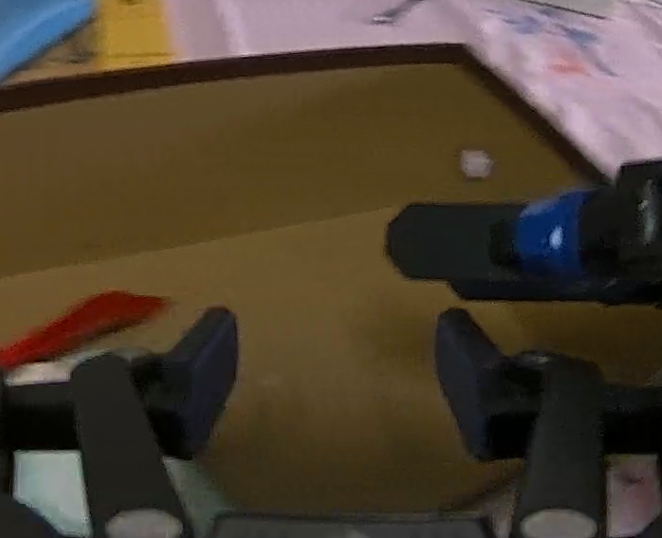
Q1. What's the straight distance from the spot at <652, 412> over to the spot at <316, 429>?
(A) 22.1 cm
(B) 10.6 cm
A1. A

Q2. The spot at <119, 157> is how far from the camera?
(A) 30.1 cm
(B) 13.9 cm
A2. A

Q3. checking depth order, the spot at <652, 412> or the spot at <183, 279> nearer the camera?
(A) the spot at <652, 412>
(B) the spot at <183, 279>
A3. A

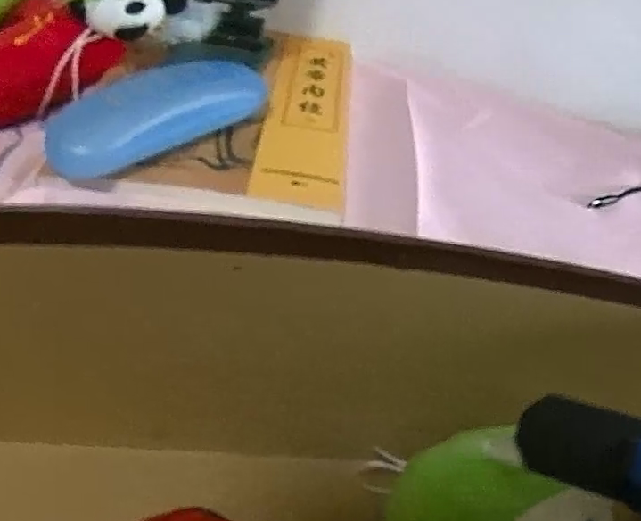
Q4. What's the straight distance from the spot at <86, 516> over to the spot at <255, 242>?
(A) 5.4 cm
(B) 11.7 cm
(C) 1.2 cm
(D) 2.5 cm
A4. B

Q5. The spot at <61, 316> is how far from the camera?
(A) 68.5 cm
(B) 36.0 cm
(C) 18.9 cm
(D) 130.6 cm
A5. C

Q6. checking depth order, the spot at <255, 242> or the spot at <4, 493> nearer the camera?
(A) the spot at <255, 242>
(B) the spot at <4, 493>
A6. A

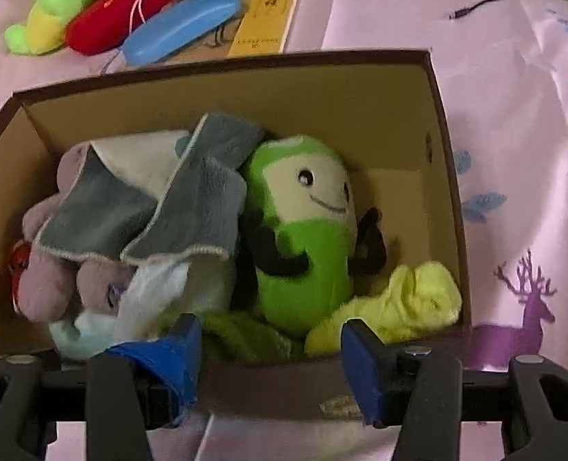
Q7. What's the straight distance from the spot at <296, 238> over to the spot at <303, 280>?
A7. 2.3 cm

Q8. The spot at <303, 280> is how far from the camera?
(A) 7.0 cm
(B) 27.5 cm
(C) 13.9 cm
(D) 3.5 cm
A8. B

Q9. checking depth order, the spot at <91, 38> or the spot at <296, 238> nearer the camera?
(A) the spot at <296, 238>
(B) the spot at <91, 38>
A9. A

